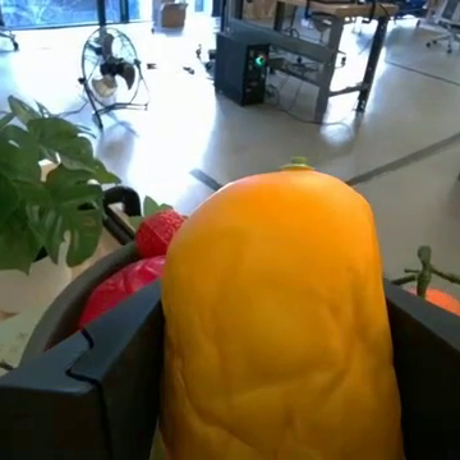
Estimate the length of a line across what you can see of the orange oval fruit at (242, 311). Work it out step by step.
True span ~ 4.5 cm
Edges: (164, 311), (387, 311)
Apparent span = 387 - 164 = 223 px
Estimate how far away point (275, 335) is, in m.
0.074
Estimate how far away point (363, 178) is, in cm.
268.3
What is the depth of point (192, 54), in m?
4.609
